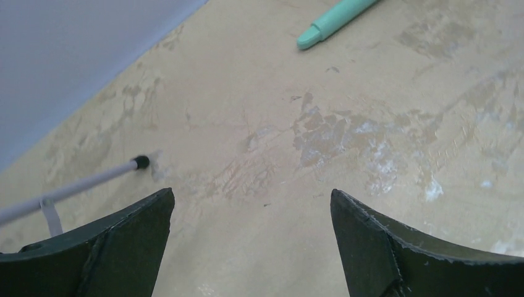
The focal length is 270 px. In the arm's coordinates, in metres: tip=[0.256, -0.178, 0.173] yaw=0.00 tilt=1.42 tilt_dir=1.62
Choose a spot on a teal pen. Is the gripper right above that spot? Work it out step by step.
Teal pen: at (319, 34)
Going straight down, the gripper lands at: (301, 252)
Gap right in the picture ~ 0.055 m
Gap up in the picture ~ 0.305 m
Picture right, in the arm's axes = (cos(yaw), sin(yaw)) = (cos(0.00), sin(0.00)) = (1.000, 0.000)
Picture up, in the arm's axes = (-sin(yaw), cos(yaw)) = (0.000, 1.000)
Move = gap right * picture right + gap up * picture up = 0.055 * (1.000, 0.000) + 0.305 * (0.000, 1.000) = (0.055, 0.305) m
Goal = tip + move = (0.256, -0.178) + (0.055, 0.305) = (0.311, 0.127) m
Distance to move = sqrt(0.055**2 + 0.305**2) = 0.310 m
Lined up (within 0.02 m)? 0.310 >= 0.02, so no
